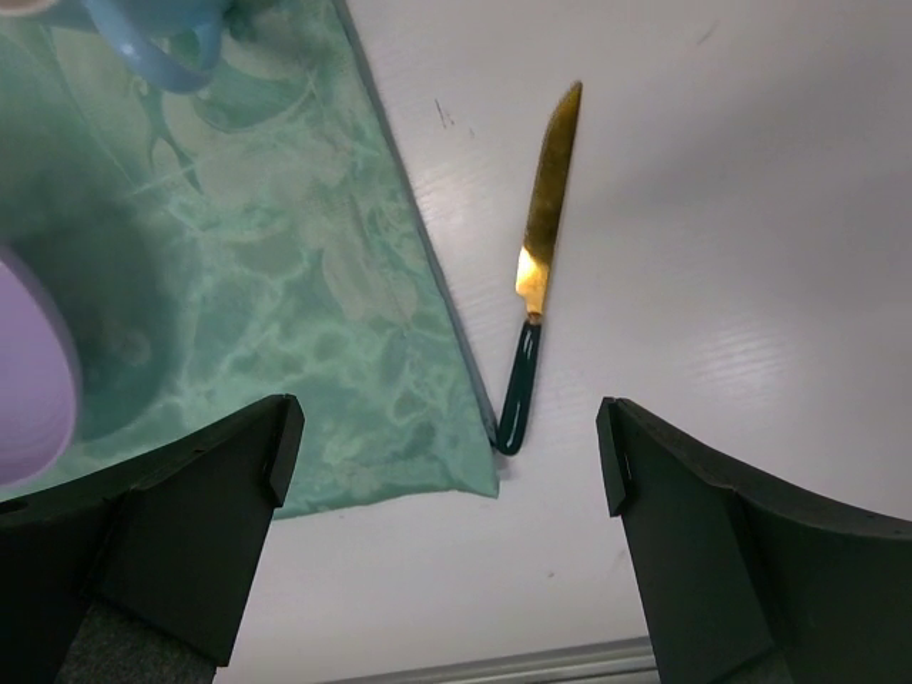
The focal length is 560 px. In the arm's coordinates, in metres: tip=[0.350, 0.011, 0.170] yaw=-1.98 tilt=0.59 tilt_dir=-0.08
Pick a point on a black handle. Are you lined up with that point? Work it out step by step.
Black handle: pixel (515, 416)
Where the gripper would land: (523, 283)
Error right in the image ≈ -0.003 m
Error up in the image ≈ -0.076 m
Image right, in the arm's axes = (cos(yaw), sin(yaw)) = (cos(-1.98), sin(-1.98)) = (-0.398, -0.917)
Image up, in the arm's axes = (-sin(yaw), cos(yaw)) = (0.917, -0.398)
Move = error right × image right + error up × image up = -0.003 × (-0.398, -0.917) + (-0.076) × (0.917, -0.398) = (-0.068, 0.033) m
New position = tip + move = (0.350, 0.011) + (-0.068, 0.033) = (0.282, 0.044) m
Length of the move = √((-0.068)² + 0.033²) = 0.076 m
Lined up (within 0.02 m)? 0.076 ≥ 0.02, so no
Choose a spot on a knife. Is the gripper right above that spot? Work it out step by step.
Knife: pixel (536, 255)
Where the gripper would land: (523, 283)
Error right in the image ≈ 0.007 m
Error up in the image ≈ 0.015 m
Image right, in the arm's axes = (cos(yaw), sin(yaw)) = (cos(-1.98), sin(-1.98)) = (-0.398, -0.917)
Image up, in the arm's axes = (-sin(yaw), cos(yaw)) = (0.917, -0.398)
Move = error right × image right + error up × image up = 0.007 × (-0.398, -0.917) + 0.015 × (0.917, -0.398) = (0.011, -0.012) m
New position = tip + move = (0.350, 0.011) + (0.011, -0.012) = (0.361, -0.001) m
Length of the move = √(0.011² + (-0.012)²) = 0.016 m
Lined up (within 0.02 m)? 0.016 < 0.02, so yes
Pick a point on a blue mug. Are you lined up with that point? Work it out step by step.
Blue mug: pixel (128, 24)
Where the gripper would land: (523, 283)
Error right in the image ≈ -0.130 m
Error up in the image ≈ 0.109 m
Image right, in the arm's axes = (cos(yaw), sin(yaw)) = (cos(-1.98), sin(-1.98)) = (-0.398, -0.917)
Image up, in the arm's axes = (-sin(yaw), cos(yaw)) = (0.917, -0.398)
Move = error right × image right + error up × image up = -0.130 × (-0.398, -0.917) + 0.109 × (0.917, -0.398) = (0.152, 0.076) m
New position = tip + move = (0.350, 0.011) + (0.152, 0.076) = (0.502, 0.087) m
Length of the move = √(0.152² + 0.076²) = 0.170 m
Lined up (within 0.02 m)? 0.170 ≥ 0.02, so no
